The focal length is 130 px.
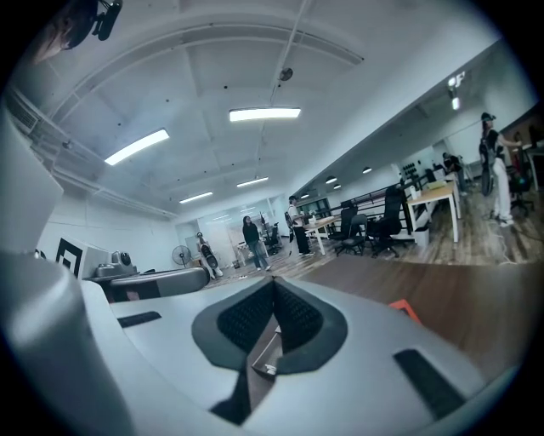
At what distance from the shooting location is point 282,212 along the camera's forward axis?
556.5 cm

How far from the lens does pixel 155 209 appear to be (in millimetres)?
3277

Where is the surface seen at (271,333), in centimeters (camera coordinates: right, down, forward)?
(-1.0, 44.7, 38.6)

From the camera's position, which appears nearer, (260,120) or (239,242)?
(260,120)

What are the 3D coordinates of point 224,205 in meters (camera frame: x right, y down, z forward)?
(-2.116, -0.414, 5.293)

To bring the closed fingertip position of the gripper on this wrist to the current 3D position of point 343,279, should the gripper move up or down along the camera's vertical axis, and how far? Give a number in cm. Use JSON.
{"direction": "down", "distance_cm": 27.7}

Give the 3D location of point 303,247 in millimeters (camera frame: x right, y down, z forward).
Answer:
(796, 885, 3443)

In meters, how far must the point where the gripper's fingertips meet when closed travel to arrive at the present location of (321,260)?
2.942

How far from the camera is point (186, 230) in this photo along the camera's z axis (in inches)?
197.58

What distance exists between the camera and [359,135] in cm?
202.2

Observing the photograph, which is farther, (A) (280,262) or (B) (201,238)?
(B) (201,238)

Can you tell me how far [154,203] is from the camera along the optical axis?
150.49 inches

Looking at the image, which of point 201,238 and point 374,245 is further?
point 201,238

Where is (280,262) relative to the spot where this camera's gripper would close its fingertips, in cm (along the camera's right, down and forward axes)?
(19.9, 129.8, 342.7)

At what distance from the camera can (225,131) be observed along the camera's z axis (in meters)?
2.757

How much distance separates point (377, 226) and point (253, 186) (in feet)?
15.882

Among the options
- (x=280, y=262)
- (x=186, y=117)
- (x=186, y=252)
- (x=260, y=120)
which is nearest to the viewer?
(x=186, y=117)

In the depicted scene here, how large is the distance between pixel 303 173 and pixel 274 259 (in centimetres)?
313.7

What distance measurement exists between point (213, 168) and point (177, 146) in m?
1.604

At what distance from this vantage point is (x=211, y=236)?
5029mm

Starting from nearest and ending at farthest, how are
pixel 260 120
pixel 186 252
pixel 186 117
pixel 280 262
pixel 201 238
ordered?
1. pixel 186 117
2. pixel 260 120
3. pixel 280 262
4. pixel 201 238
5. pixel 186 252

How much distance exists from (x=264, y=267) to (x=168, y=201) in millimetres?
4963

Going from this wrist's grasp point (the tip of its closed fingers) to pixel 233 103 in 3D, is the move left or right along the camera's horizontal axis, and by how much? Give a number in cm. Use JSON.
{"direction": "left", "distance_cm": 81.1}

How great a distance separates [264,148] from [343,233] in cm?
346.8

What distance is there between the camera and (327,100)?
88.90 inches

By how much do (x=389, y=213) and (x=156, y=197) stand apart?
6950 mm

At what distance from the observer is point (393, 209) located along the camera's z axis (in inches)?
67.22
